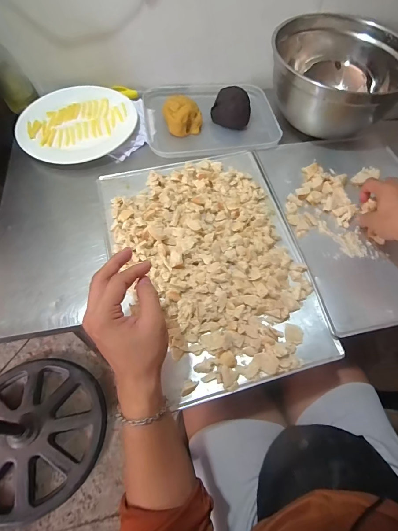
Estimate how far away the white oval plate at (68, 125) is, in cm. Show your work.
Edges: (15, 140), (136, 110)
Physical span ≈ 27.7 cm
Apparent span = √((136 − 15)² + (140 − 110)²) = 125 px
Focal length ≈ 300 px
Distance from the camera = focal length × physical span ÷ apparent span = 300 × 27.7 ÷ 125 = 66.5 cm
